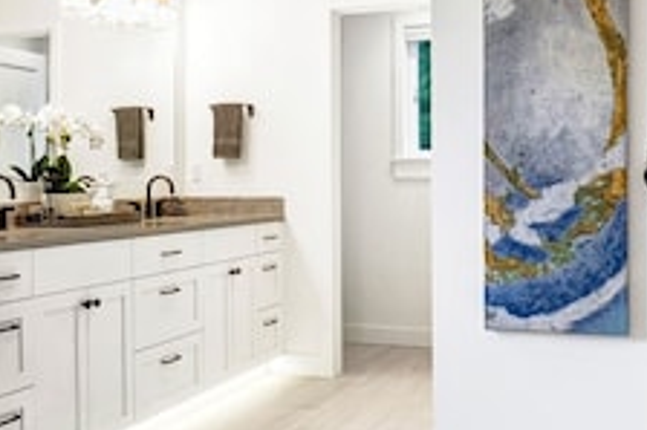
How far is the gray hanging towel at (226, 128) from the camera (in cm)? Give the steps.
Edge pixels: (229, 102), (229, 161)
Actual span ≈ 33.8 cm
Span in the image = 161 - 102 = 59 px
Focal length ≈ 870 px
Distance from the camera = focal length · actual span / span in the image = 870 · 33.8 / 59 = 498.4 cm
